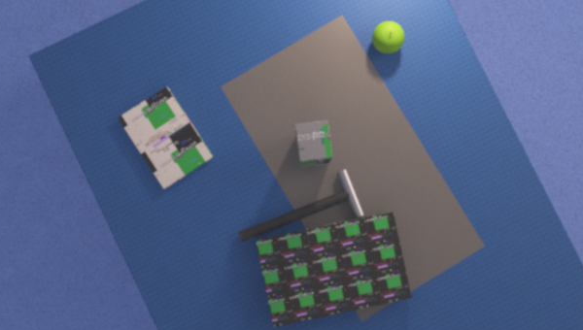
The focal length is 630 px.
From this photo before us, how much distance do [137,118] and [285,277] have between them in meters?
0.49

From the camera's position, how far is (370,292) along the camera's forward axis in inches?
53.75

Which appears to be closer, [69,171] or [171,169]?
[171,169]

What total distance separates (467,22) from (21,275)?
66.22 inches

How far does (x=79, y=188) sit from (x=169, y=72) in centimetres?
79.3

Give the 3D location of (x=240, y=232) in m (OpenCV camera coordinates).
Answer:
(-0.114, 0.151, 1.411)

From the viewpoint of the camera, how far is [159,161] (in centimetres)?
143.1

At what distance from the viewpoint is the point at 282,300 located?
1.37 m

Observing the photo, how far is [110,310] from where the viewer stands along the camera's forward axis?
2.04 m

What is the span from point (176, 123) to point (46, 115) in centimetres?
85.3

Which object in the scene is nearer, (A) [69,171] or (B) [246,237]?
(B) [246,237]

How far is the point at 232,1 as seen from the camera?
1468mm

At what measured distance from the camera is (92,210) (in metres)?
2.06

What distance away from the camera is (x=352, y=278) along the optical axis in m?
1.37

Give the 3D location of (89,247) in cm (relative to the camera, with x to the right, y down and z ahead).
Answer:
(-65.6, 26.7, 205.7)

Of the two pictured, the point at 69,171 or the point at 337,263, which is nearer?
the point at 337,263

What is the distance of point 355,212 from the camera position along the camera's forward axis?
140.7 cm
